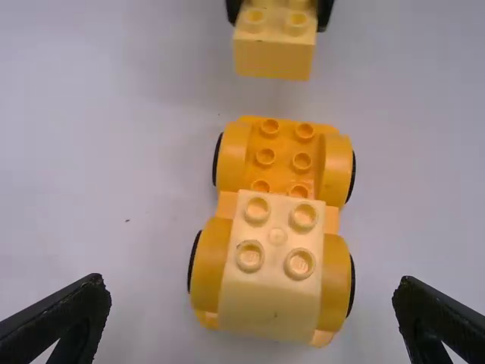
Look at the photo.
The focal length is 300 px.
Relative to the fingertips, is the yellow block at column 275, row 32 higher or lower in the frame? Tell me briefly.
In the frame, the yellow block at column 275, row 32 appears higher than the fingertips.
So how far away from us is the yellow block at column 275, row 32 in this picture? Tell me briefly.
About 11.3 cm.
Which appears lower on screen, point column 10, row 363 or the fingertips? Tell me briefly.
In the 2D image, point column 10, row 363 appears lower than the fingertips.
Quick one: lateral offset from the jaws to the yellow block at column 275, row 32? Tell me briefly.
Roughly 1.0 cm right for the yellow block at column 275, row 32.
